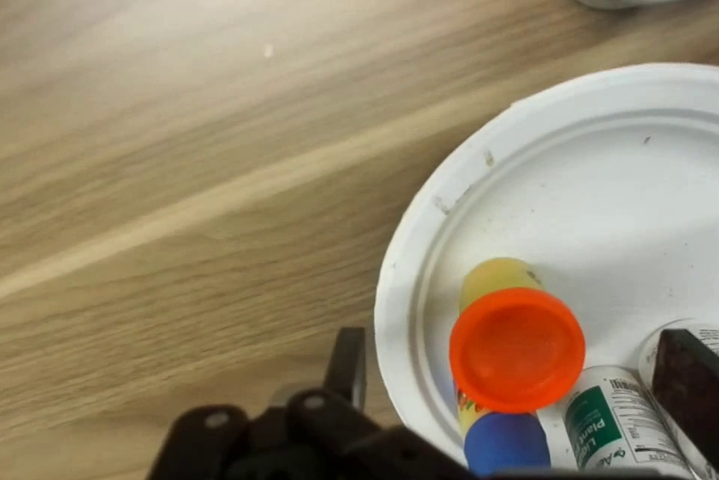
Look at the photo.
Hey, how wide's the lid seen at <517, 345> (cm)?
approximately 4.7 centimeters
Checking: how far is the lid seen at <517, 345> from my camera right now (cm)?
approximately 19.6 centimeters
